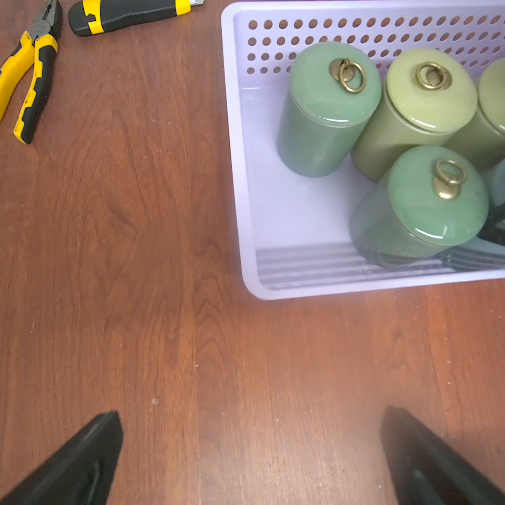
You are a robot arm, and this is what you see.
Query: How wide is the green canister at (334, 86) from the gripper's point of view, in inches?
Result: Around 2.8 inches
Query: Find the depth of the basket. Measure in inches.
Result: Around 11.4 inches
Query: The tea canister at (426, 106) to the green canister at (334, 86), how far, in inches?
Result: Around 3.1 inches
